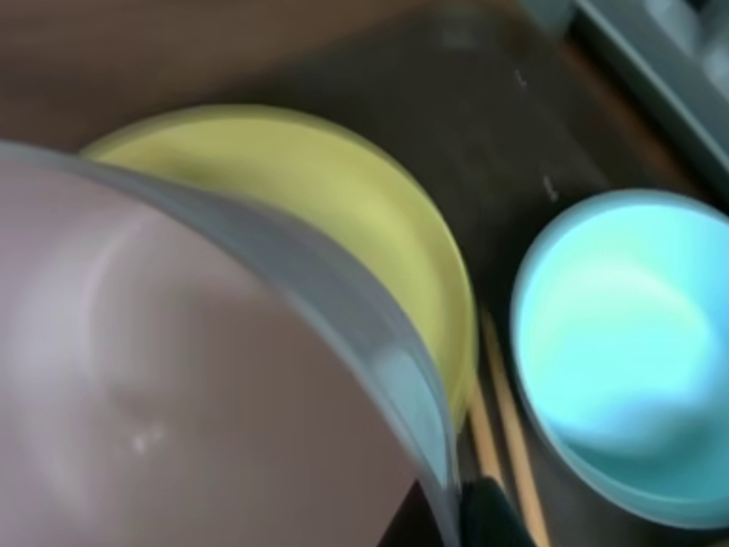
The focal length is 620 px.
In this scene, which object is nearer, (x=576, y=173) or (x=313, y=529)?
(x=313, y=529)

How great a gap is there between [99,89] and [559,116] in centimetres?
21.6

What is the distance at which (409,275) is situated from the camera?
255 mm

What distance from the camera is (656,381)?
9.73 inches

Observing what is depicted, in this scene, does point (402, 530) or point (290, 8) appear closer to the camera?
point (402, 530)

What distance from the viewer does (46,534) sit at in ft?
0.41

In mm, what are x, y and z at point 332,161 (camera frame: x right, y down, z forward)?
(-13, -48, 269)

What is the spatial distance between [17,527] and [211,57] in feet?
0.78

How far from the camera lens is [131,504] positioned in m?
0.13

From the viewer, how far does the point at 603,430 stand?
0.24 meters

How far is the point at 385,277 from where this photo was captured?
0.843ft

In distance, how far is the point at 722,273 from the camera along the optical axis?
23.4 centimetres

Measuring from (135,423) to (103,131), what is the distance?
0.20m

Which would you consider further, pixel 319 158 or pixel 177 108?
pixel 177 108

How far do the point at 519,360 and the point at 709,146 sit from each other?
0.468 ft

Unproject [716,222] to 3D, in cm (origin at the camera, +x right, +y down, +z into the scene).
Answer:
(13.8, -2.0, 22.6)

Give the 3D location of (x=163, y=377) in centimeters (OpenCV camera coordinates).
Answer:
(-4.1, 2.2, 13.2)

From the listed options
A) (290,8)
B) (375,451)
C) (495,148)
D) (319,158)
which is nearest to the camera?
(375,451)

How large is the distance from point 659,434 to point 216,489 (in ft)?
0.61

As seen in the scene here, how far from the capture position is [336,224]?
0.27 m

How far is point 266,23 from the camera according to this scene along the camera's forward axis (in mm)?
317

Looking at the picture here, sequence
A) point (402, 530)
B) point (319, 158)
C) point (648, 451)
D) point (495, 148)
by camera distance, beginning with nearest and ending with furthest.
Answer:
point (402, 530) < point (648, 451) < point (319, 158) < point (495, 148)

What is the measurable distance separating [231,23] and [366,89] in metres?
0.08
